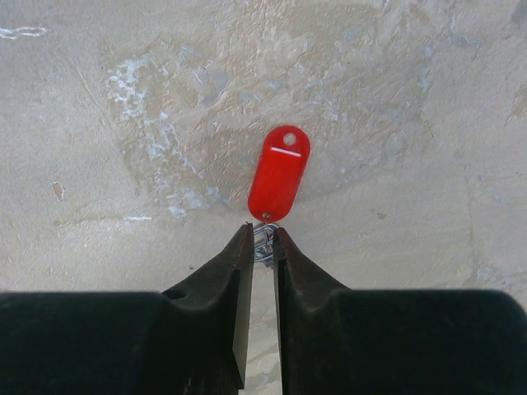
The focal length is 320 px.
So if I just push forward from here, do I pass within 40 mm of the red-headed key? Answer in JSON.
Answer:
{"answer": true}
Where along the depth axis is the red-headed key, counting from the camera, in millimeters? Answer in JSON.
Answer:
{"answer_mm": 146}
